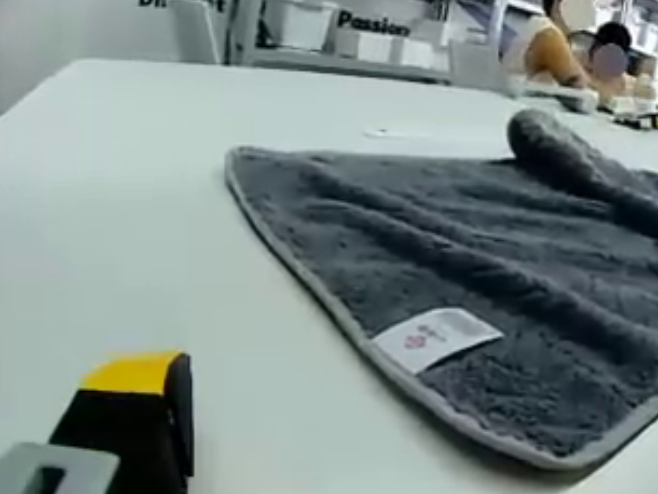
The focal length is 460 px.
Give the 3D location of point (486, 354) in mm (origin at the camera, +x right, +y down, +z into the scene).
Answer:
(61, 46, 174)

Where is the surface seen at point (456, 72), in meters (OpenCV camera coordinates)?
(0.591, -0.830, 1.994)

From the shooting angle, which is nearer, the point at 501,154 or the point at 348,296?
the point at 348,296

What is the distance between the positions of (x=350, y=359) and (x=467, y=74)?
80.67 inches

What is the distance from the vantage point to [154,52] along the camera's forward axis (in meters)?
2.313

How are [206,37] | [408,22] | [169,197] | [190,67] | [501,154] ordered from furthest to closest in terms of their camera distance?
[408,22], [206,37], [190,67], [501,154], [169,197]

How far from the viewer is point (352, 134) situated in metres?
0.531

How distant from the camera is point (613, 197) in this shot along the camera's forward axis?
1.084 feet

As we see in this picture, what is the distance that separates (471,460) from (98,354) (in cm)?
14.2

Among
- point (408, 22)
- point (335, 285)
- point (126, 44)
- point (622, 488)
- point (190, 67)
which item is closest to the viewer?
point (622, 488)

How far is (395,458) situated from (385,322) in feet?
0.223

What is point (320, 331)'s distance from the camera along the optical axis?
0.201 metres

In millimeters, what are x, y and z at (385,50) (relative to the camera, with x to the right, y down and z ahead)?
(280, -1067, 2322)

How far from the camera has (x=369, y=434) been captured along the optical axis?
0.149 metres

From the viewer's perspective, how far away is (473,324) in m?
0.194

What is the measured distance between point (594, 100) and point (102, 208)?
1368 millimetres

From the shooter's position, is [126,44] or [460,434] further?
[126,44]

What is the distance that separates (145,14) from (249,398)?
2607 millimetres

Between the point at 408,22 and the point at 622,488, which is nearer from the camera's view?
the point at 622,488

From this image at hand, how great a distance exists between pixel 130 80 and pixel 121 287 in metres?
0.627

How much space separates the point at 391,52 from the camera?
7.680 feet

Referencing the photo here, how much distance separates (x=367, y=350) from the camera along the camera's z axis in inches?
7.11

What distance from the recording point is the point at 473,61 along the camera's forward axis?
192.2cm
